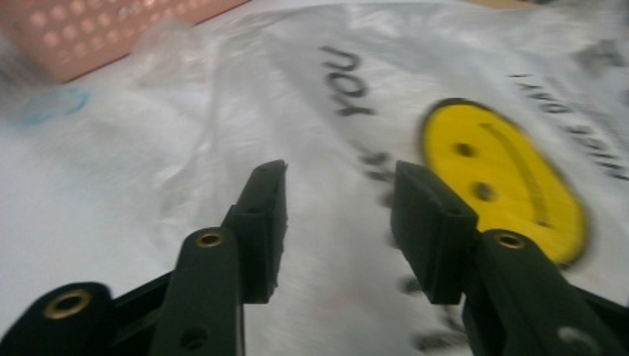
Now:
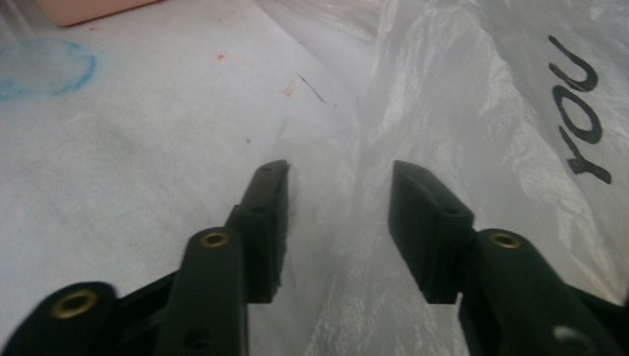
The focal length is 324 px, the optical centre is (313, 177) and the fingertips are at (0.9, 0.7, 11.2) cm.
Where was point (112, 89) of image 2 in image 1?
[99, 106]
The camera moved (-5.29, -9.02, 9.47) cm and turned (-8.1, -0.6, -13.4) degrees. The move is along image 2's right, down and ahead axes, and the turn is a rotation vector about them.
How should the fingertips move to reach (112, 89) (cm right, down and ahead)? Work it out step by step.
In image 1: (99, 106)
Lens distortion: small
Without the rotation = (99, 106) rotated by (8.1, 0.6, 13.4) degrees = (121, 7)
Parallax in y = 7 - 89 = -82 px
Pixels from centre = 7 - 177 = -170 px
Depth = (focal length × move down - pixels from centre × move ahead) / parallax = (324 × (-9.02) - (-170) × 9.47) / (-82) = (-2922.48 - (-1609.9)) / (-82) = -1312.58 / (-82) = 16.0 cm
Right of the camera ≈ -10.1 cm
Down from the camera ≈ -4.4 cm
Offset = (right, down, depth) - fingertips = (-10.1, -4.4, 16.0) - (0.9, 0.7, 11.2) = (-11.0, -5.1, 4.8) cm
Is that point where the fingertips would close? no
